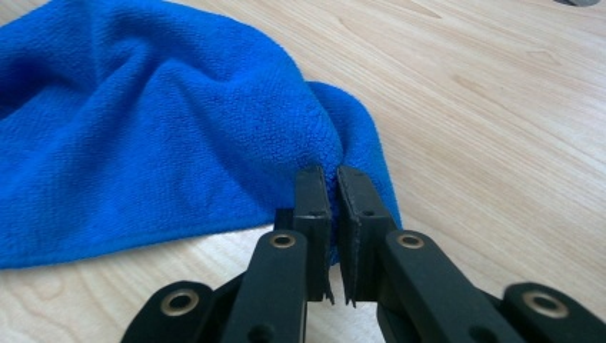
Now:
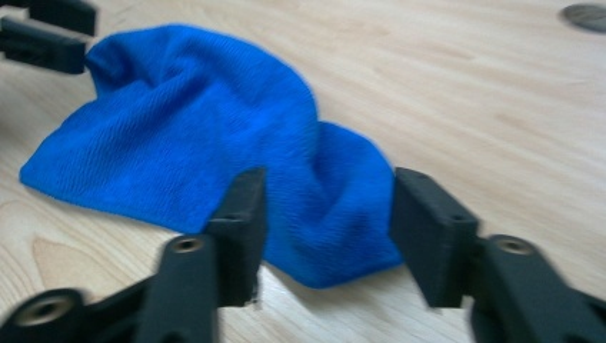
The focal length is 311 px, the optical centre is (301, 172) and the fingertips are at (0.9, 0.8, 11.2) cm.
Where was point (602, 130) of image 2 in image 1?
[549, 100]
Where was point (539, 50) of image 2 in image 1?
[506, 15]
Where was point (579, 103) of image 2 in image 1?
[533, 72]
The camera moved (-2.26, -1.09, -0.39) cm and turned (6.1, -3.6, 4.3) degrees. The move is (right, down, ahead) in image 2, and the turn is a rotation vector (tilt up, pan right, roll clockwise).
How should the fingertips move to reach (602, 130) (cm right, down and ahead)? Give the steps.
Match in image 1: (549, 100)
Lens distortion: small
Corrected for the turn = (549, 100) rotated by (-6.1, 3.6, -4.3) degrees = (571, 112)
Parallax in x = 571 - 602 = -31 px
Pixels from centre = 571 - 301 = 270 px
Depth = (focal length × move right - pixels from centre × move ahead) / parallax = (311 × (-2.26) - 270 × (-0.39)) / (-31) = (-702.86 - (-105.3)) / (-31) = -597.56 / (-31) = 19.3 cm
Right of the camera = (x - centre x) × depth / focal length = (602 - 301) × 19.3 / 311 = 18.7 cm
Down from the camera = (y - centre y) × depth / focal length = (130 - 172) × 19.3 / 311 = -2.6 cm
From the fingertips = (right, down, depth) - fingertips = (18.7, -2.6, 19.3) - (0.9, 0.8, 11.2) = (17.8, -3.4, 8.1) cm
If I closed now, would that point be between the fingertips? no
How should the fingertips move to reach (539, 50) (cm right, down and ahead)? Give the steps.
Match in image 1: (506, 15)
Lens distortion: small
Corrected for the turn = (506, 15) rotated by (-6.1, 3.6, -4.3) degrees = (513, 34)
Parallax in x = 513 - 539 = -26 px
Pixels from centre = 513 - 301 = 212 px
Depth = (focal length × move right - pixels from centre × move ahead) / parallax = (311 × (-2.26) - 212 × (-0.39)) / (-26) = (-702.86 - (-82.68)) / (-26) = -620.18 / (-26) = 23.9 cm
Right of the camera ≈ 18.5 cm
Down from the camera ≈ -9.4 cm
From the fingertips = (right, down, depth) - fingertips = (18.5, -9.4, 23.9) - (0.9, 0.8, 11.2) = (17.6, -10.2, 12.7) cm
If I closed now, would that point be between the fingertips? no
